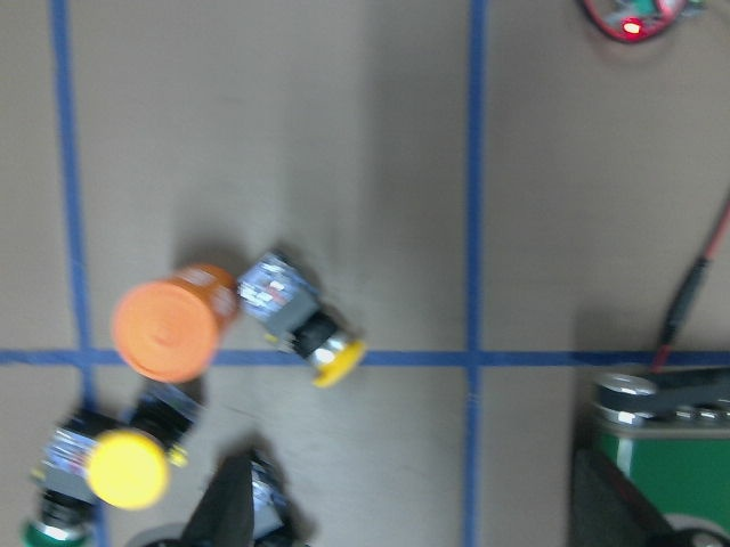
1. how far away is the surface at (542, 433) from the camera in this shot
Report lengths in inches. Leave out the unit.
14
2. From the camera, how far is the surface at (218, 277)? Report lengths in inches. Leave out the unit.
12
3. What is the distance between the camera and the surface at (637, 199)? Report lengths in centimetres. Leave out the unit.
33
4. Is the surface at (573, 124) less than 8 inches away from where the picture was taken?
no
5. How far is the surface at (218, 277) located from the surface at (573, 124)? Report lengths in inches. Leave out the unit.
9
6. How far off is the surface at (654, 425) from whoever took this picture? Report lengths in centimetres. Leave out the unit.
28
